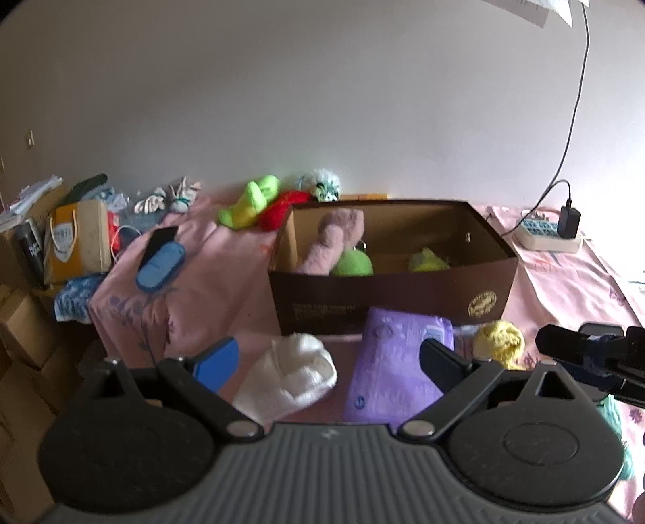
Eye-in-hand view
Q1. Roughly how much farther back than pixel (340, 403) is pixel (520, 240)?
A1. 10.2 inches

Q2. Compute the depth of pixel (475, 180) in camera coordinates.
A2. 28.0 inches

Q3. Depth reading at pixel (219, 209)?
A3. 30.4 inches

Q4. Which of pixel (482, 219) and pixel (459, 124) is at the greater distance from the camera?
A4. pixel (459, 124)

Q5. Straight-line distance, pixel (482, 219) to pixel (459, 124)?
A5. 13.9 inches

